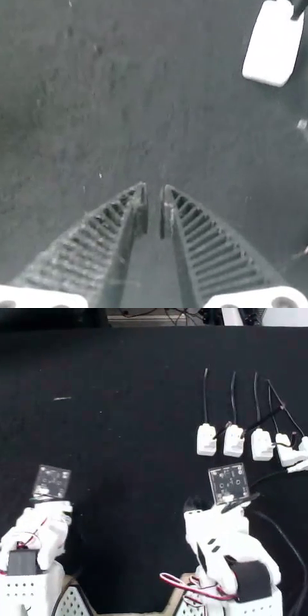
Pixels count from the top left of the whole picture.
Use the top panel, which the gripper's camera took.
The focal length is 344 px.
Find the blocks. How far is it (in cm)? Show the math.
Pixel: (273, 44)
Edge pixels: (252, 35), (298, 48)
Apparent span = √((298 − 252)² + (48 − 35)²) = 48 px
Real span ≈ 3.2 cm
Distance from the camera = focal length × real span ÷ apparent span = 344 × 3.2 ÷ 48 = 22.9 cm
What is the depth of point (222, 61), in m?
0.230
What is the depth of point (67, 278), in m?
0.082
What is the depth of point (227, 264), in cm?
8.9
